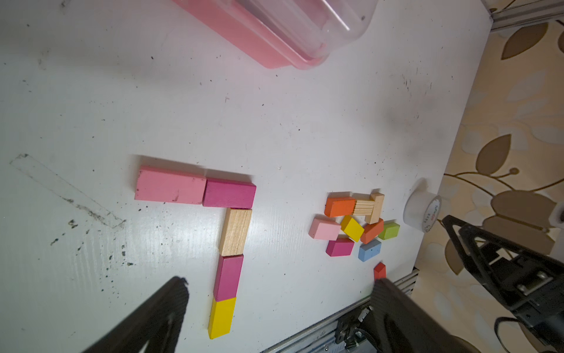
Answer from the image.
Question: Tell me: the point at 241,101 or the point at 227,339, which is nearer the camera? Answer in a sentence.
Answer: The point at 241,101 is nearer the lens.

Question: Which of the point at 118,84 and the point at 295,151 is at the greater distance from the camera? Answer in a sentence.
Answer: That would be the point at 295,151.

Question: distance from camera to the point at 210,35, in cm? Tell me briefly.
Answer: About 19.3 centimeters.

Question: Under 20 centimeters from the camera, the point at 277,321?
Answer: nope

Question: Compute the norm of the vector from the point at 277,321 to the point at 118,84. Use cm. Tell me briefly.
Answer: Approximately 39.4 centimeters.

